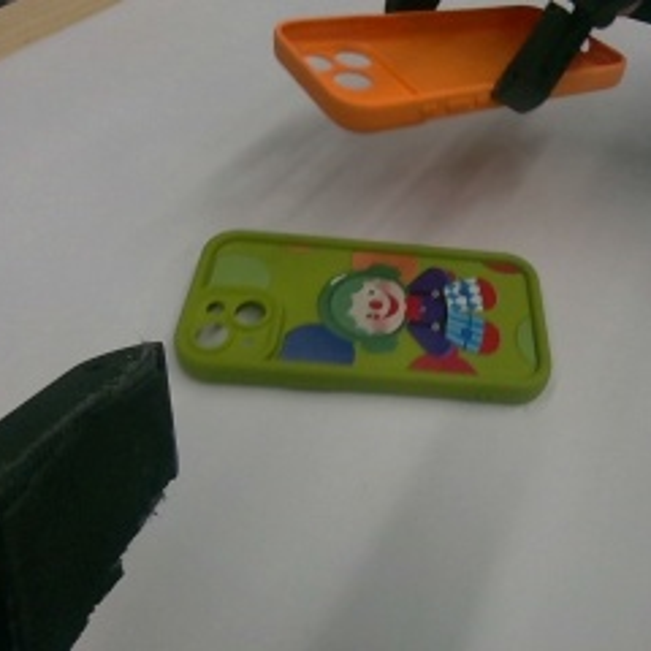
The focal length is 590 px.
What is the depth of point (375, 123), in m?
0.223
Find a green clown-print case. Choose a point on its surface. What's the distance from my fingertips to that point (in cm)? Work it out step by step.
Where the fingertips would meet: at (457, 364), depth ≈ 11.4 cm
Green clown-print case: at (316, 313), depth ≈ 24.5 cm
Forward = object depth - fingertip depth = 24.5 - 11.4 = 13.1 cm
Right of the fingertips ≈ -4.7 cm
Down from the fingertips ≈ -1.3 cm
Straight-line distance = √(forward² + right² + down²) = √(13.1² + (-4.7)² + (-1.3)²) = 14.0 cm
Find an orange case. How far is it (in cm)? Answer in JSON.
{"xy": [391, 71], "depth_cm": 25.1}
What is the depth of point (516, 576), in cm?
19.8
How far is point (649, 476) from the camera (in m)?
0.227
